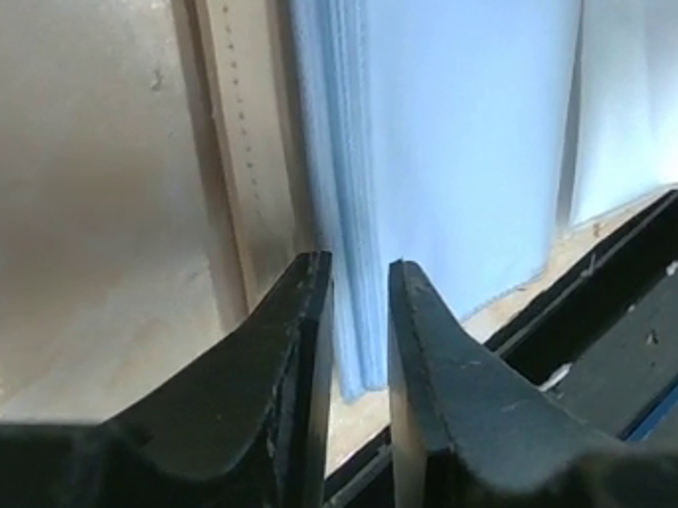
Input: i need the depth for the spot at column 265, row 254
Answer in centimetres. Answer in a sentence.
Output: From the viewpoint of this photo, the spot at column 265, row 254 is 15.6 centimeters away.
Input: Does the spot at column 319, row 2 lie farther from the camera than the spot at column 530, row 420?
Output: Yes.
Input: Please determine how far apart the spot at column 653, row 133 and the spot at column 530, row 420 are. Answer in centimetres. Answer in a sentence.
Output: distance from the spot at column 653, row 133 to the spot at column 530, row 420 is roughly 13.7 centimeters
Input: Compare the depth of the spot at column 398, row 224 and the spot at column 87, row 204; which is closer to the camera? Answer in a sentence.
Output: Between the spot at column 87, row 204 and the spot at column 398, row 224, the nearer to the camera turns out to be the spot at column 87, row 204.
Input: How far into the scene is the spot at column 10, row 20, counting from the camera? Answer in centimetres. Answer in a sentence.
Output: From the lens, the spot at column 10, row 20 is about 11.0 centimeters away.
